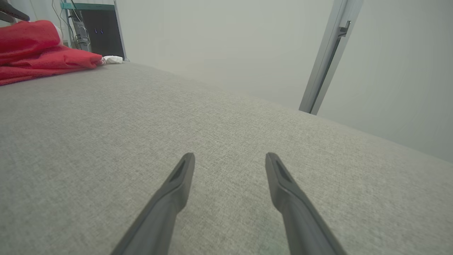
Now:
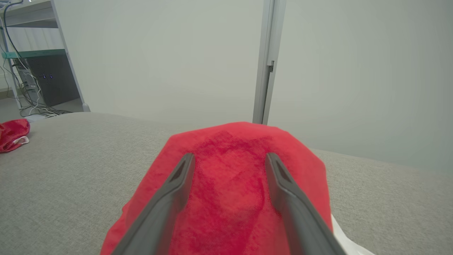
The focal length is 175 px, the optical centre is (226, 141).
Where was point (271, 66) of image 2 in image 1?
[344, 29]
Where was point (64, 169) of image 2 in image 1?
[74, 106]
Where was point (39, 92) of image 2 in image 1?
[89, 45]
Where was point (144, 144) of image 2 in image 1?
[173, 95]
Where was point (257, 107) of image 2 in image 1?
[313, 82]
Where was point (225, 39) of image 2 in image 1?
out of view
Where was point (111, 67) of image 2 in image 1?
[155, 20]
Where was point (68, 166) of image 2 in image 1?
[80, 103]
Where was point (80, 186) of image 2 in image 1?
[83, 127]
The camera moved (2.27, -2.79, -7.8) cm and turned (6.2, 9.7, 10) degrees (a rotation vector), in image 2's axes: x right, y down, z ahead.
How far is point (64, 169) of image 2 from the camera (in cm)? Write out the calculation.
In image 1: (74, 106)
Lens distortion: small
Corrected for the turn = (74, 106) rotated by (-6.2, -9.7, -10) degrees = (11, 155)
Disparity in x = 11 - 64 = -53 px
Pixels from centre = 11 - 226 = -215 px
Depth = (focal length * move right - pixels from centre * move ahead) / disparity = (175 * 2.27 - (-215) * (-7.8)) / (-53) = (397.25 - 1677) / (-53) = -1279.75 / (-53) = 24.1 cm
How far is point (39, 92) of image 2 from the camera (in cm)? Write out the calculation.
In image 1: (89, 45)
Lens distortion: too large to triangulate
Depth by eye ~ 143.1 cm
